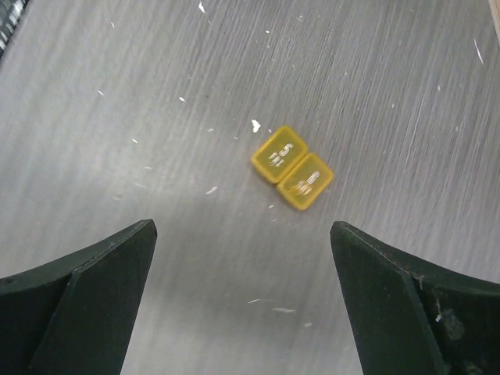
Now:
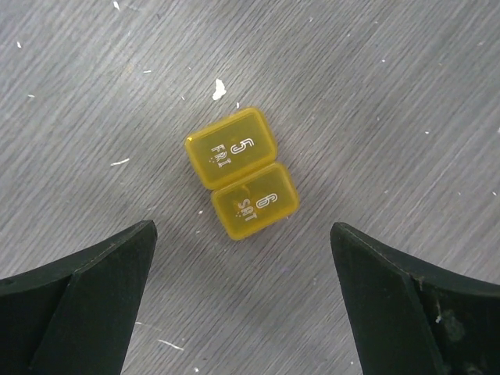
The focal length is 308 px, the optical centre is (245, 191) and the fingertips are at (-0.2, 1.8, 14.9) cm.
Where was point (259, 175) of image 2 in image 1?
[302, 164]
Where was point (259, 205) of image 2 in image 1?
[310, 181]
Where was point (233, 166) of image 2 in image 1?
[285, 163]
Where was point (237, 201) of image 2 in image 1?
[295, 184]
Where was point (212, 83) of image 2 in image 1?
[250, 123]
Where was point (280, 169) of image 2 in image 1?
[314, 156]
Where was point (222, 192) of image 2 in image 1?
[284, 182]
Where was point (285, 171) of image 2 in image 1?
[317, 155]
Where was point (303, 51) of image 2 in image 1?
[296, 86]
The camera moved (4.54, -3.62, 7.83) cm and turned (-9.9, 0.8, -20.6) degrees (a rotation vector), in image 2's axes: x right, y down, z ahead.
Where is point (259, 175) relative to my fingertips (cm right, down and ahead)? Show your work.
Match in image 1: (302, 164)
Lens distortion: small
With the camera's turn undone = (302, 164) rotated by (9.9, -0.8, 20.6) degrees = (315, 132)
Parallax in x = 315 - 259 = 56 px
Pixels from centre = 315 - 245 = 70 px
Depth = (focal length * move right - pixels from centre * move ahead) / parallax = (308 * 4.54 - 70 * 7.83) / 56 = (1398.32 - 548.1) / 56 = 850.22 / 56 = 15.2 cm
Right of the camera = (x - centre x) * depth / focal length = (259 - 245) * 15.2 / 308 = 0.7 cm
Down from the camera = (y - centre y) * depth / focal length = (175 - 191) * 15.2 / 308 = -0.8 cm
From the fingertips = (right, down, depth) - fingertips = (0.7, -0.8, 15.2) - (-0.2, 1.8, 14.9) = (0.9, -2.6, 0.3) cm
Is that point where the fingertips would close? no
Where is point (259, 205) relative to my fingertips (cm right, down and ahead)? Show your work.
Match in image 1: (310, 181)
Lens distortion: small
With the camera's turn undone = (310, 181) rotated by (9.9, -0.8, 20.6) degrees = (315, 151)
Parallax in x = 315 - 259 = 56 px
Pixels from centre = 315 - 245 = 70 px
Depth = (focal length * move right - pixels from centre * move ahead) / parallax = (308 * 4.54 - 70 * 7.83) / 56 = (1398.32 - 548.1) / 56 = 850.22 / 56 = 15.2 cm
Right of the camera = (x - centre x) * depth / focal length = (259 - 245) * 15.2 / 308 = 0.7 cm
Down from the camera = (y - centre y) * depth / focal length = (205 - 191) * 15.2 / 308 = 0.7 cm
From the fingertips = (right, down, depth) - fingertips = (0.7, 0.7, 15.2) - (-0.2, 1.8, 14.9) = (0.9, -1.1, 0.3) cm
Is that point where the fingertips would close? maybe
